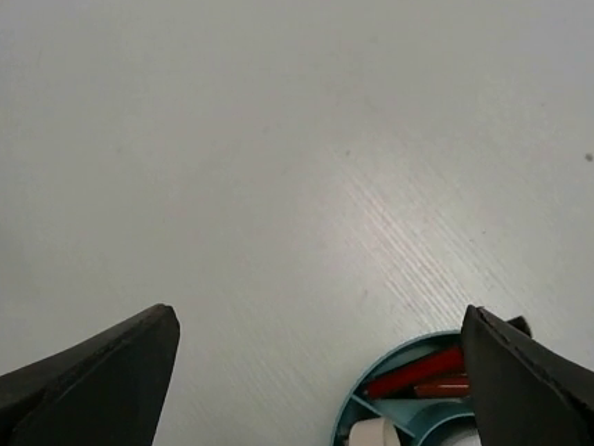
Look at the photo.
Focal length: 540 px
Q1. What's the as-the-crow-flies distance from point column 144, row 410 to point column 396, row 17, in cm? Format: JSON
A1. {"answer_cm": 41.6}

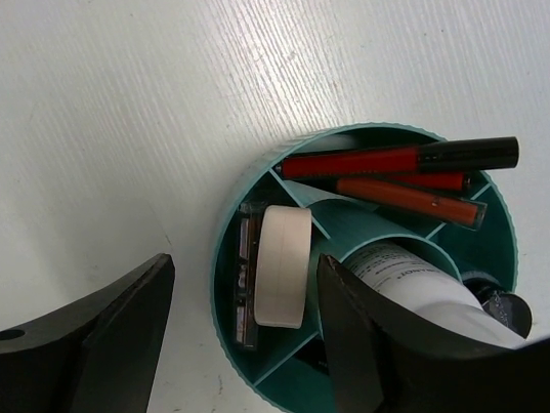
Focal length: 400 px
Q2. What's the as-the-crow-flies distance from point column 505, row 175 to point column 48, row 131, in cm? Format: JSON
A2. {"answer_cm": 30.8}

